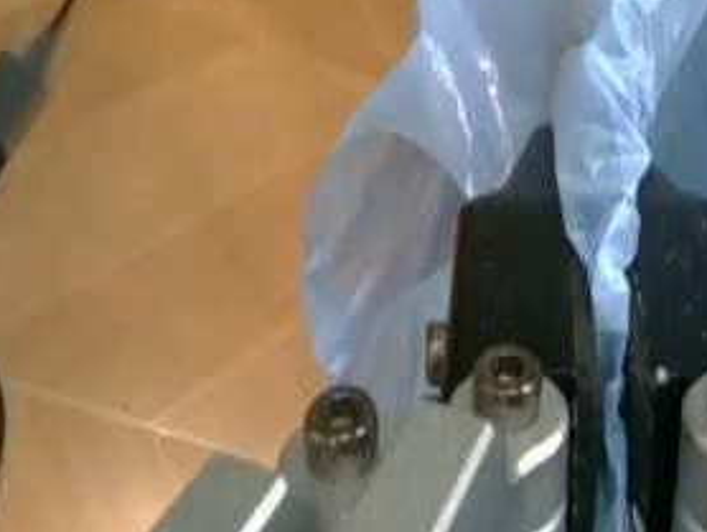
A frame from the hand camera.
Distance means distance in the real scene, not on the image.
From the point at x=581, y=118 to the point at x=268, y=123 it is 95.7cm.
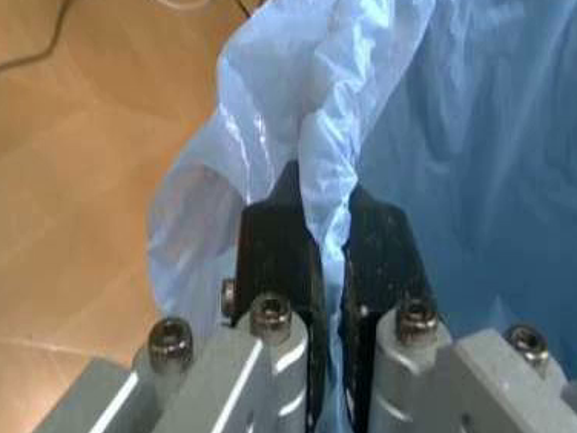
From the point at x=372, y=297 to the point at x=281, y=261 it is 1.8cm.
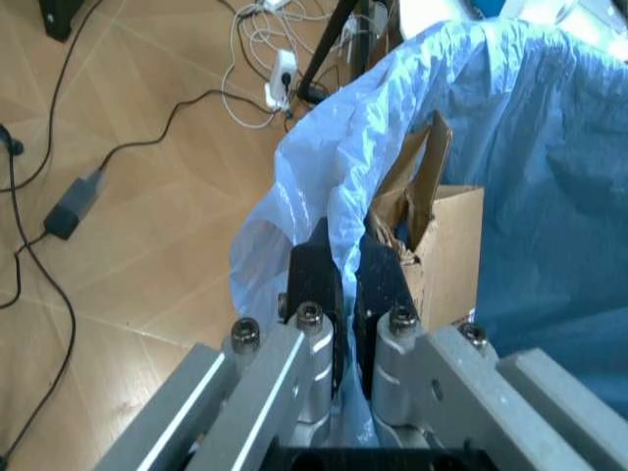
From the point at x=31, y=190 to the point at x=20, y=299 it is 22.8cm.
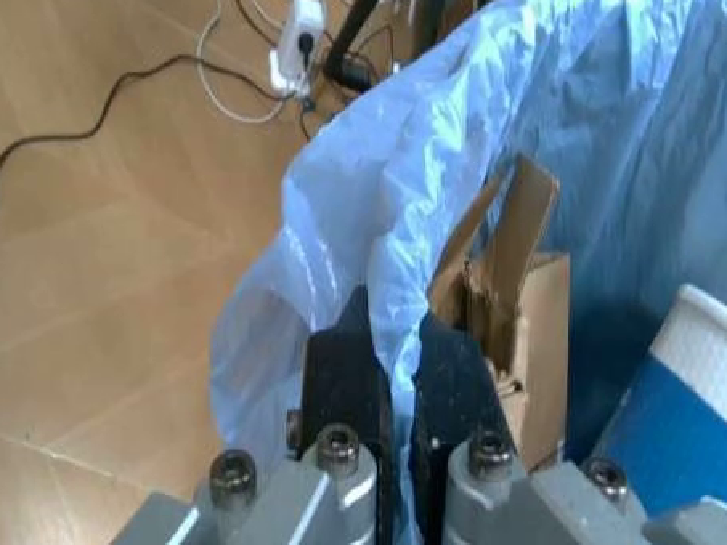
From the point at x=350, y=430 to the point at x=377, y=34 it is 154.5cm.
